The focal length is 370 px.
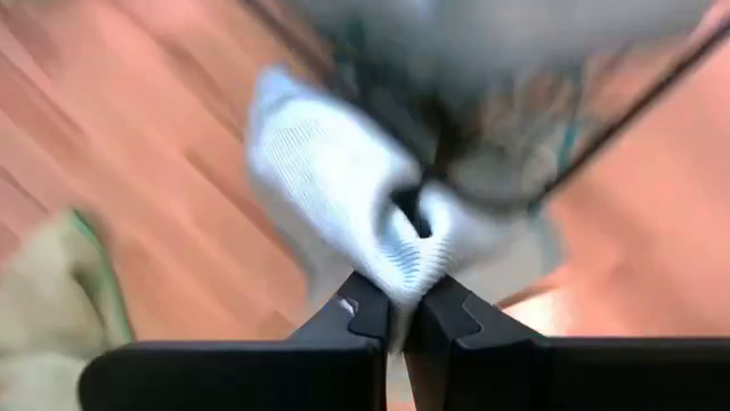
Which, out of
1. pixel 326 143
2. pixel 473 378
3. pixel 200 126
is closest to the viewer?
pixel 473 378

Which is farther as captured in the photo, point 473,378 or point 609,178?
point 609,178

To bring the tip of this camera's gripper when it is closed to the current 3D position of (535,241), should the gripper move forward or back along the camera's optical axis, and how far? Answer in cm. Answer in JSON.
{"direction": "forward", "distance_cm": 14.2}

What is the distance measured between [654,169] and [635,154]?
0.047ft

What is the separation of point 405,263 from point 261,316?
0.252m

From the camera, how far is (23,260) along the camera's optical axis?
0.308 metres

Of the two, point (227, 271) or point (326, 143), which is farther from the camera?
point (227, 271)

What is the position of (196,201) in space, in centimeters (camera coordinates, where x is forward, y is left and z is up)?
(29.9, 13.4, 0.3)

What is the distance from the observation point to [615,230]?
239 mm

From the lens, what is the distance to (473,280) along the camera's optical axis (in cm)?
26.1

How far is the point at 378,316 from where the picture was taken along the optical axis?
65 millimetres

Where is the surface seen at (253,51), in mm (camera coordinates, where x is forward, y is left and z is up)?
(268, 79, 111)

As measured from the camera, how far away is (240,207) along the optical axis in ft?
0.958

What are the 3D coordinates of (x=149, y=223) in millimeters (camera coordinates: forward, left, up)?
(312, 180, -15)

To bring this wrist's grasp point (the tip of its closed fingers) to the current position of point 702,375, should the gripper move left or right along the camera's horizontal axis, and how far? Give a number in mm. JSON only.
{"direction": "right", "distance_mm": 22}

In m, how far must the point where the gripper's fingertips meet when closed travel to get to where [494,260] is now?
0.170

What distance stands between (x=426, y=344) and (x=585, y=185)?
21.4cm

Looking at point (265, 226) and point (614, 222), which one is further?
point (265, 226)

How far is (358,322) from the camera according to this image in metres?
0.063

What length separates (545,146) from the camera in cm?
23.8

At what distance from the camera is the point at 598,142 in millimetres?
231

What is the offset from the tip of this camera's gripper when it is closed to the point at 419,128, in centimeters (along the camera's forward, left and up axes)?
(14.4, -2.8, 7.1)

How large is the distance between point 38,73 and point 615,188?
0.452 m

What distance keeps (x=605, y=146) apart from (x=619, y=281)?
9.0 cm

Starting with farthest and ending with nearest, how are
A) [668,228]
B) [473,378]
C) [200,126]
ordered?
[200,126]
[668,228]
[473,378]

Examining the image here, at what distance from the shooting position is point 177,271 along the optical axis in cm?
31.5

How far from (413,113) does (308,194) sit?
164 millimetres
